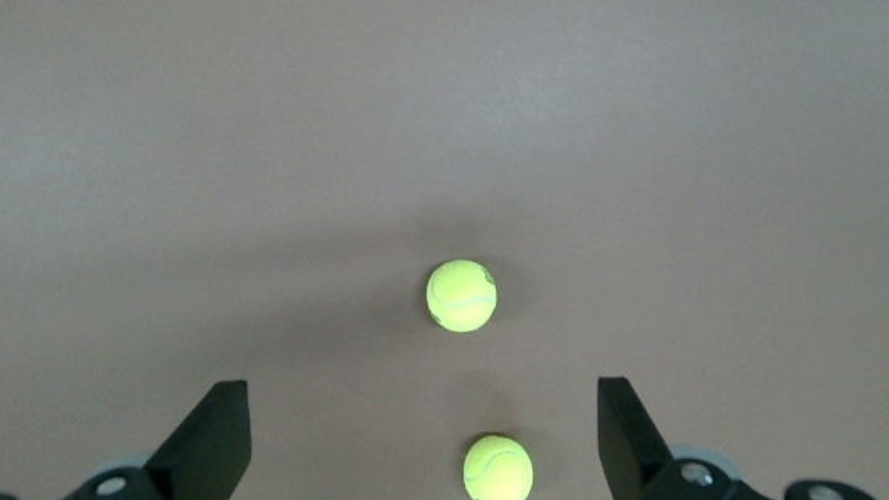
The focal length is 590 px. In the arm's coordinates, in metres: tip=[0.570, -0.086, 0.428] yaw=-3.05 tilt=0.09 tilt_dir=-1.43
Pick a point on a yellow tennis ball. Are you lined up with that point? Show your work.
Yellow tennis ball: pixel (461, 292)
Spot straight below the gripper: (450, 220)
Gap right in the picture ≈ 0.010 m
Gap up in the picture ≈ -0.060 m
Picture right, in the arm's axes = (cos(yaw), sin(yaw)) = (cos(-3.05), sin(-3.05)) = (-0.996, -0.091)
Picture up, in the arm's axes = (-sin(yaw), cos(yaw)) = (0.091, -0.996)
Move = gap right * picture right + gap up * picture up = 0.010 * (-0.996, -0.091) + (-0.060) * (0.091, -0.996) = (-0.015, 0.059) m
Target = tip + move = (0.570, -0.086) + (-0.015, 0.059) = (0.555, -0.027) m
Length of the move = sqrt((-0.015)^2 + 0.059^2) = 0.061 m
Lined up (within 0.02 m)? 0.061 >= 0.02, so no
